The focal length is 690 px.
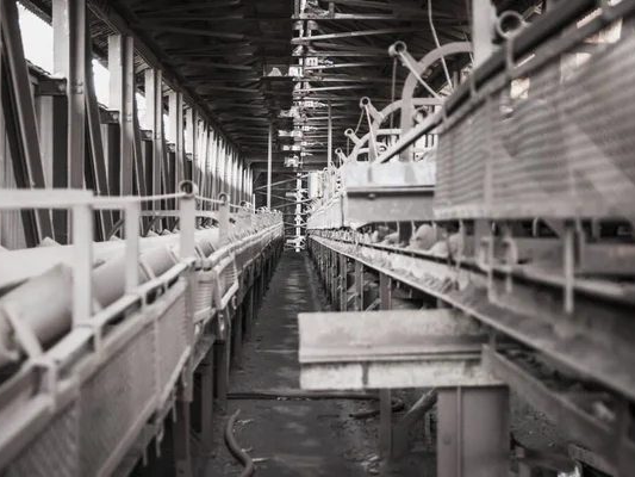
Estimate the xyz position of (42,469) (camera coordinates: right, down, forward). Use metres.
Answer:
(-0.69, 0.58, 1.72)

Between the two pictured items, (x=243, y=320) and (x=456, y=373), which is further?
(x=243, y=320)

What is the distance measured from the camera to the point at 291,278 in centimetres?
2227

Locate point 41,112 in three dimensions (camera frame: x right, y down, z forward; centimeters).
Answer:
(-279, -127, 690)

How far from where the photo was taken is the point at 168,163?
1260 cm

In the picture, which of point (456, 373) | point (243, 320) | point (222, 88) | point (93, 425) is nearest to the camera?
point (93, 425)

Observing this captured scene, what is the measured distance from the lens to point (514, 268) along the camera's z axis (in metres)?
2.37

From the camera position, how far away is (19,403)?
66.1 inches

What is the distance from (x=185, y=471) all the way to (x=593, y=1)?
12.5 feet

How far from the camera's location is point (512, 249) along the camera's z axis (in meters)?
2.39

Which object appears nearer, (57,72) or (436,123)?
(436,123)

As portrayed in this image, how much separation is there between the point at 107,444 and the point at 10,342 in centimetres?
51

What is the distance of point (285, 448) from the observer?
264 inches

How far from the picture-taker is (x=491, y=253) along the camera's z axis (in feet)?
8.38

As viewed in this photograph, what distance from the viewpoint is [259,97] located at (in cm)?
1649

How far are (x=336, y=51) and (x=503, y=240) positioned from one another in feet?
35.0

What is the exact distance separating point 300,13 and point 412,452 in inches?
289

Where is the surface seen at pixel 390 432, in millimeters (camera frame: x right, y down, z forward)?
(661, 1761, 6296)

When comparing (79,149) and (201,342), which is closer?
(201,342)

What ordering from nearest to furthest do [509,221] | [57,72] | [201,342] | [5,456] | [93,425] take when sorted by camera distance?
[5,456]
[93,425]
[509,221]
[201,342]
[57,72]

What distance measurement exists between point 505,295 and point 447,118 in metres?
1.04

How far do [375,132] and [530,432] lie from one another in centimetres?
336

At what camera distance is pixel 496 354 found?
2.96 meters
